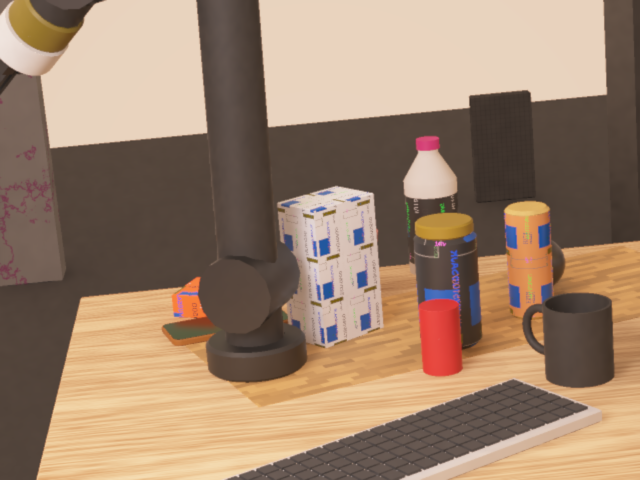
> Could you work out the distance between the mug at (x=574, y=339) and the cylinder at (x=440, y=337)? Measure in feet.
Approximately 0.5ft
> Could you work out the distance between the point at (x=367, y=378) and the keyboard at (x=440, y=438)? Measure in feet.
Approximately 0.8ft
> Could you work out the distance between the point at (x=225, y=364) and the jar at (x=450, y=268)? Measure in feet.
Approximately 0.9ft
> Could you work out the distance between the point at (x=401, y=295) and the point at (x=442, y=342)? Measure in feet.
Approximately 1.0ft
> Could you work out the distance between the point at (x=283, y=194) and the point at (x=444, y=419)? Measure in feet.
Approximately 12.4ft
